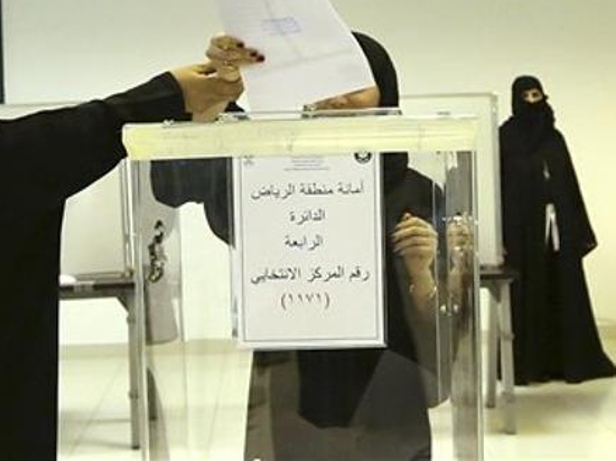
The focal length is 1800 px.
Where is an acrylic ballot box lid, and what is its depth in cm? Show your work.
Location: (300, 135)
Edge pixels: (123, 141), (477, 127)
Size in pixels = √((477 - 123)² + (141 - 127)²) = 354 px
True size ≈ 53.2 cm
Distance from the camera = focal length × true size / size in pixels = 1800 × 53.2 / 354 = 270.5 cm
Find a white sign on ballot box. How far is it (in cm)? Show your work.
Location: (308, 252)
Edge pixels: (307, 156), (310, 347)
Size in pixels = √((310 - 307)² + (347 - 156)²) = 191 px
True size ≈ 28.8 cm
Distance from the camera = focal length × true size / size in pixels = 1800 × 28.8 / 191 = 271.4 cm
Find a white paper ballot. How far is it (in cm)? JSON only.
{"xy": [284, 27], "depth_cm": 287.4}
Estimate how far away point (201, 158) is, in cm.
274.8
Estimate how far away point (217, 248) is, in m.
2.78
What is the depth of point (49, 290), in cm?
314.1
